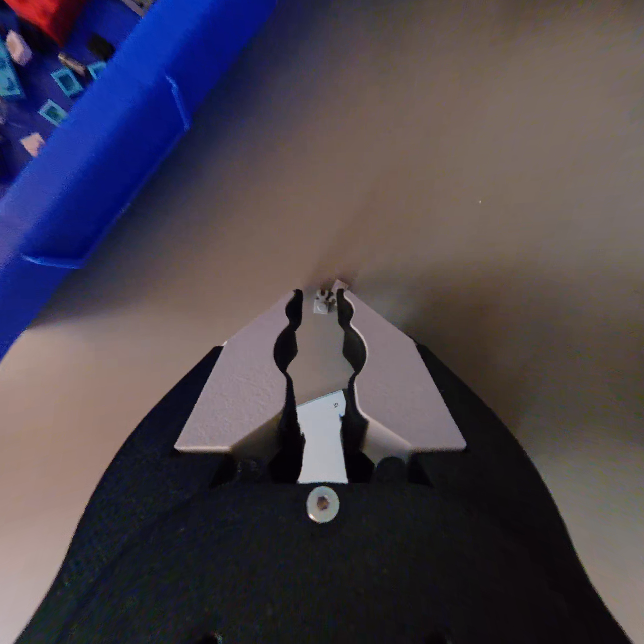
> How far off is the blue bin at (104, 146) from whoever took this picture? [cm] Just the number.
8.9
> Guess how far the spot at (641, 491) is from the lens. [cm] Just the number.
22.4
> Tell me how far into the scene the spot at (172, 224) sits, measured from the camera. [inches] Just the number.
5.6
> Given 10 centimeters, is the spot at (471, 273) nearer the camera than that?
No
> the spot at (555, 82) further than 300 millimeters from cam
No
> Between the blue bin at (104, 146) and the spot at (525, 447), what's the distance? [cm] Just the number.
28.8
